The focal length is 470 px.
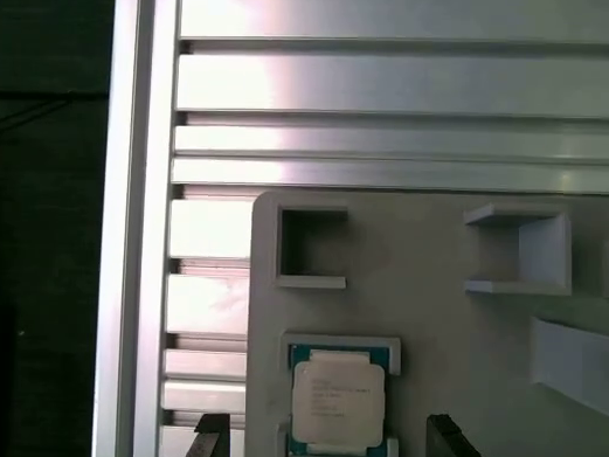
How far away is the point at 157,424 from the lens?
0.239m

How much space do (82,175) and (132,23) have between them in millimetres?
956

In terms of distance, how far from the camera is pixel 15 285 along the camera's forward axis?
1.092 m

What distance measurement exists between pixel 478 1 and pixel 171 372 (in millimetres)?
256

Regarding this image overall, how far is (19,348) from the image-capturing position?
1075mm

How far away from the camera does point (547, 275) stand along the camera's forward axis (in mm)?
203

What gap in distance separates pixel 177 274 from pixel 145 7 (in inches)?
5.86

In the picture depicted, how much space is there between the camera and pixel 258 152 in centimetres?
25.1

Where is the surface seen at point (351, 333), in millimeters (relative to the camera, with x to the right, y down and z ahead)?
(23, 53, 232)

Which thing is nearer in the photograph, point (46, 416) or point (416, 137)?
point (416, 137)

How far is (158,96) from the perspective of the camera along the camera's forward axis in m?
0.254

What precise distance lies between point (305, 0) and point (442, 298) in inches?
6.85

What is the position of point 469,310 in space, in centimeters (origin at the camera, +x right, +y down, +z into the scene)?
(8.2, 4.1, 23.0)

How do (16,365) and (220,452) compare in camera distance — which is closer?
(220,452)

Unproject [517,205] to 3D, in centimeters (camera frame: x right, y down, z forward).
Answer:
(9.0, -1.0, 19.6)

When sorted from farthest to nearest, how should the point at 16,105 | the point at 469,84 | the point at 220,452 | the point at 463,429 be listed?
1. the point at 16,105
2. the point at 469,84
3. the point at 463,429
4. the point at 220,452

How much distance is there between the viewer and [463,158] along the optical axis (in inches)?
9.64

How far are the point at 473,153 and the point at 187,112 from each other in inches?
6.09

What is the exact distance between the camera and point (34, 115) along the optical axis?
1.036m

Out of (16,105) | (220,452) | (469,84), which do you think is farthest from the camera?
(16,105)

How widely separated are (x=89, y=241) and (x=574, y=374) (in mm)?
1094

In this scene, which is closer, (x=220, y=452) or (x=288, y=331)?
(x=220, y=452)

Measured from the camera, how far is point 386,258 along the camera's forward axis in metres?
0.235
